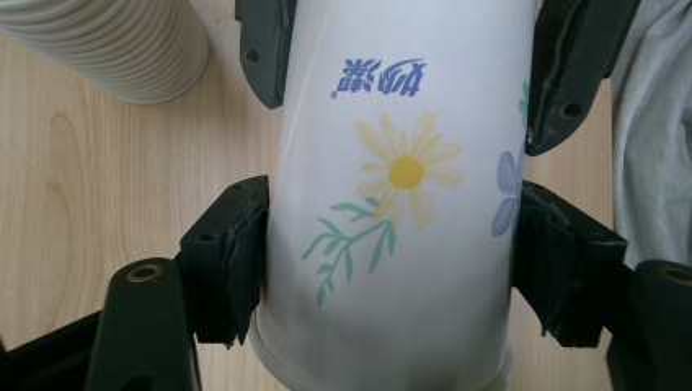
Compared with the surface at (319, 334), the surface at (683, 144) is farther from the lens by 15.3cm.
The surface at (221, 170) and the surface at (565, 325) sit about 19.3cm from each other.
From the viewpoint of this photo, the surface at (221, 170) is 21.6cm away.
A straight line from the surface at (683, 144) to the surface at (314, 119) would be 27.2cm long.
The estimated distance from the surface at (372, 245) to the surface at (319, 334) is 2.3cm.
